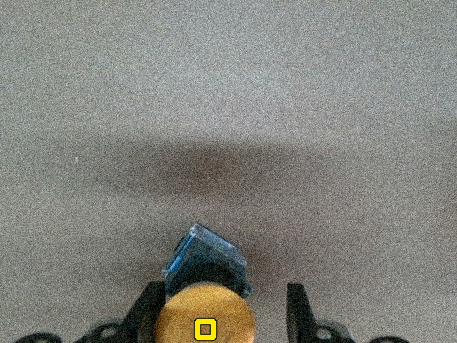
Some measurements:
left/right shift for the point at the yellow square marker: Left by 6 mm.
